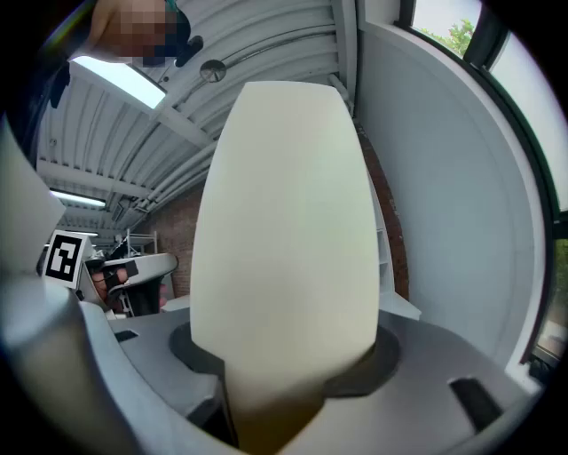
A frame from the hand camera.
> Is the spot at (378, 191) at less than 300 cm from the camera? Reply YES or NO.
YES
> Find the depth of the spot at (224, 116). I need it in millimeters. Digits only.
1368
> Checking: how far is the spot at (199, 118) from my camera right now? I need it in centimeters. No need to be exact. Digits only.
122
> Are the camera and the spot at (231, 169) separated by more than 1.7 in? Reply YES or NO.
YES
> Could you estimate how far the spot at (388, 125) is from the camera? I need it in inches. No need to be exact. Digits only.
34
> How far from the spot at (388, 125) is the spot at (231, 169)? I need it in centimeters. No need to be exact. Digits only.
155
